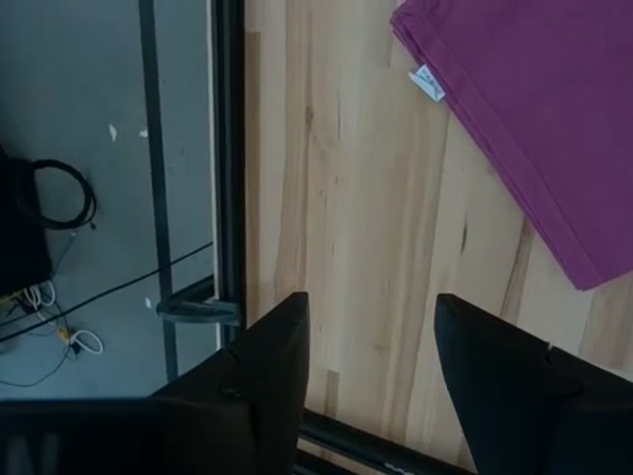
Wrist-cam up/down from the gripper axis toward the purple cloth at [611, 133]	up
the purple cloth ahead of fingertips along the gripper's axis	17 cm
the purple cloth lateral offset from jaws	right: 16 cm
